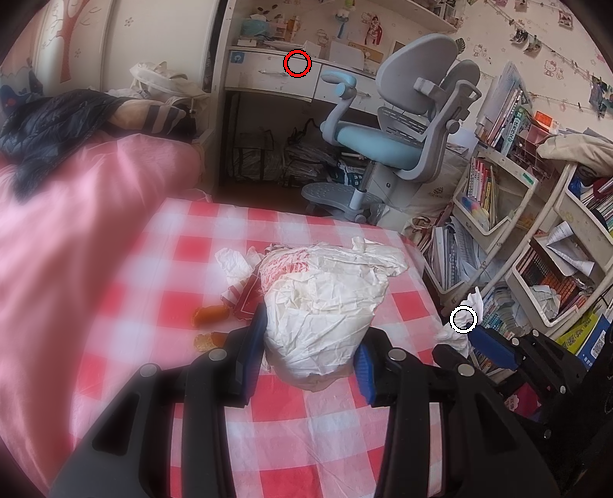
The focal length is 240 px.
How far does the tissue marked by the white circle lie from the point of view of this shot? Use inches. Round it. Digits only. 5
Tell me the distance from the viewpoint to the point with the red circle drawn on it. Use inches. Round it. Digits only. 32
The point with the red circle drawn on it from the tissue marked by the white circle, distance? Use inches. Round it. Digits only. 44
